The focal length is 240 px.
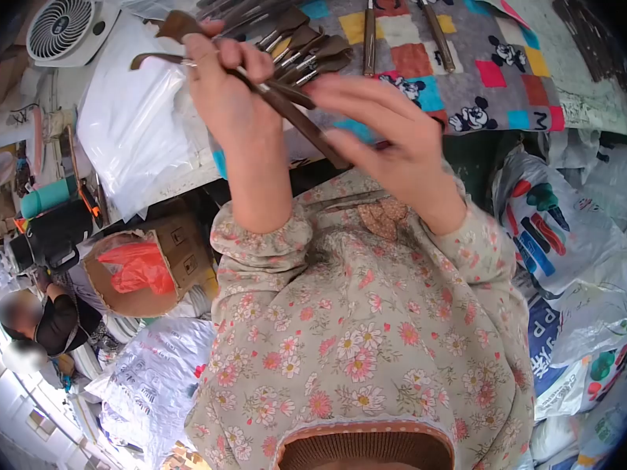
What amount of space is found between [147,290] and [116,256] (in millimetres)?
157

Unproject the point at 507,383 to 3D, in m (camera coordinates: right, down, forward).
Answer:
(0.152, 0.112, 0.111)

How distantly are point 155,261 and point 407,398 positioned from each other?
696 millimetres

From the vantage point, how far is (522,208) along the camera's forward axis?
1.376ft

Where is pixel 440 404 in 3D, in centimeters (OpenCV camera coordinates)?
(8.0, 10.4, 10.5)

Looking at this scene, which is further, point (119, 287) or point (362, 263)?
point (119, 287)

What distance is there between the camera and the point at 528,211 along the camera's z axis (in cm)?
40.0

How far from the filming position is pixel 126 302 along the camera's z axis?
2.261 ft

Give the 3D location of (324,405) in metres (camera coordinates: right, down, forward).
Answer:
(0.007, 0.101, 0.117)

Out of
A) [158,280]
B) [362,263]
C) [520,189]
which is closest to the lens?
[362,263]

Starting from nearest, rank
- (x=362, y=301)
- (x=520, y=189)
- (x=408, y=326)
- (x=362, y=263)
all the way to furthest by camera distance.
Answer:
(x=408, y=326) < (x=362, y=301) < (x=362, y=263) < (x=520, y=189)

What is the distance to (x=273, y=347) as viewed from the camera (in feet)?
0.68

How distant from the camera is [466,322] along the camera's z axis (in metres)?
0.17

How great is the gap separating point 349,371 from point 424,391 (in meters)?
0.05

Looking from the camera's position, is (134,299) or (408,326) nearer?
(408,326)

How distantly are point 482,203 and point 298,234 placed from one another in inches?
28.69

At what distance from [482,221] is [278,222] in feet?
0.74

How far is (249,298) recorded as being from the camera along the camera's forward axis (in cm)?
26.2

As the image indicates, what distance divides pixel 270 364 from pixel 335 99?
22.0 cm

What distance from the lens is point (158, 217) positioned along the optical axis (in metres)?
0.64

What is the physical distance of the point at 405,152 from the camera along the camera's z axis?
0.483 ft

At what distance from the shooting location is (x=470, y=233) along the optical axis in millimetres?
210

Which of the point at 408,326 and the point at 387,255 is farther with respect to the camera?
the point at 387,255
